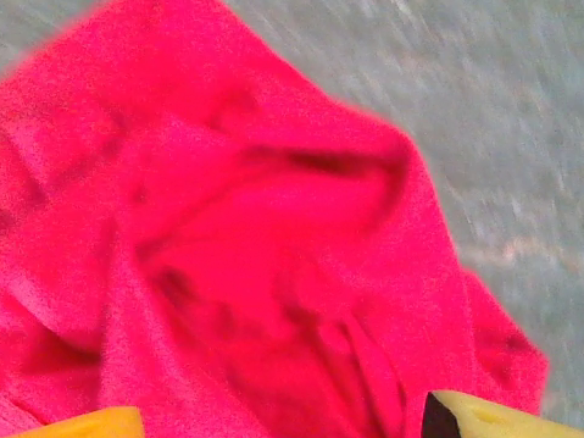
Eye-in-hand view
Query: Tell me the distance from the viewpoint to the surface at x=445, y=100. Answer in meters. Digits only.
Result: 0.289
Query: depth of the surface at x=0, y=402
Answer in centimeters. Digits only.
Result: 17.0
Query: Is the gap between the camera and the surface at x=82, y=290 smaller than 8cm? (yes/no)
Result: No
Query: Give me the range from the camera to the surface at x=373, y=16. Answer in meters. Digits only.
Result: 0.267
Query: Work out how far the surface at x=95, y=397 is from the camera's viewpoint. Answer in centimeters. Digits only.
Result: 17.7
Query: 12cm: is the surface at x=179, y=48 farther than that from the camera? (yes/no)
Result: Yes
